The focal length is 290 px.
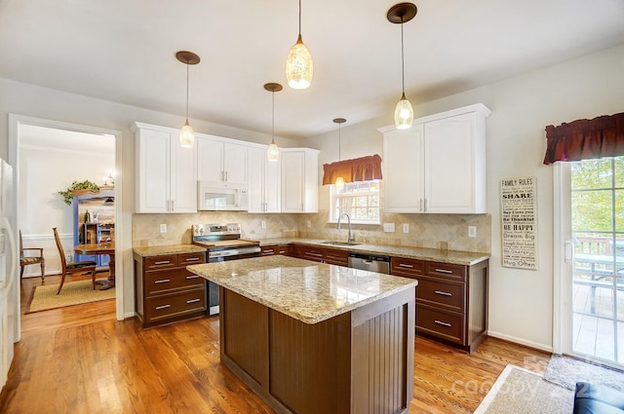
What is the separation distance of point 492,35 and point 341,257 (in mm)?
2656

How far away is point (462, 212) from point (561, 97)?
1299 mm

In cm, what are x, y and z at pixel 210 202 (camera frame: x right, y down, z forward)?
(-137, -7, 396)

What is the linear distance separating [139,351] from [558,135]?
428cm

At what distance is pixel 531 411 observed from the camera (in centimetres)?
193

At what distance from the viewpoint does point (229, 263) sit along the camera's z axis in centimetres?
247

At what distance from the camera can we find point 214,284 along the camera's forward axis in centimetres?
367

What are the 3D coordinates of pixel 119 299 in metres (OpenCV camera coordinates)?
(-2.33, 1.12, 3.56)

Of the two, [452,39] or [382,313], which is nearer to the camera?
[382,313]

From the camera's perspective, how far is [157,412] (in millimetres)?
1937

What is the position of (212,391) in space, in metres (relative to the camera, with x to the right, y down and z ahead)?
(-0.73, 1.35, 2.15)

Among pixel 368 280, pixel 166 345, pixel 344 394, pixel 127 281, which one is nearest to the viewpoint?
pixel 344 394

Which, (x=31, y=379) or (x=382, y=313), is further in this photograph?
(x=31, y=379)

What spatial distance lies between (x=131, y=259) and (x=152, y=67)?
2.27 m

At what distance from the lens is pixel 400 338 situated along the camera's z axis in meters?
1.81

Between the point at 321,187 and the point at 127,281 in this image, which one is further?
the point at 321,187

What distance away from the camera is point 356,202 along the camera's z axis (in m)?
4.46

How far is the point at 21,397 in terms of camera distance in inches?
81.4

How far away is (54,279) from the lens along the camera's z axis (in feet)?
18.8

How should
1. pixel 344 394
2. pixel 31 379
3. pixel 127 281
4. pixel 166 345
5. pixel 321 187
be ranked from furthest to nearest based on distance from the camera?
pixel 321 187 > pixel 127 281 > pixel 166 345 > pixel 31 379 > pixel 344 394

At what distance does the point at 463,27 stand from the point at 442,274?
206cm

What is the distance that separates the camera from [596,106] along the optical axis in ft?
8.07

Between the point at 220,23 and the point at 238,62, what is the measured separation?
54cm
